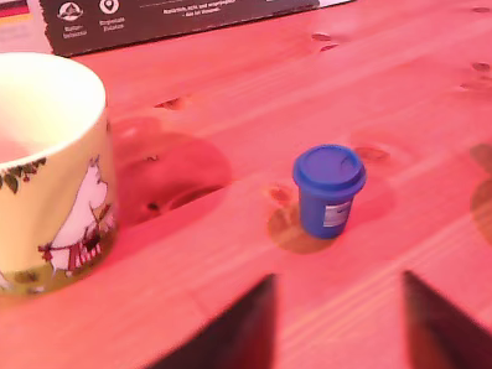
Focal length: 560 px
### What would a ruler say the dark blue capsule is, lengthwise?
47 millimeters.

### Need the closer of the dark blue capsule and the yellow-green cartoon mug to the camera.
The yellow-green cartoon mug.

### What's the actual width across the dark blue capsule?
31 millimeters.

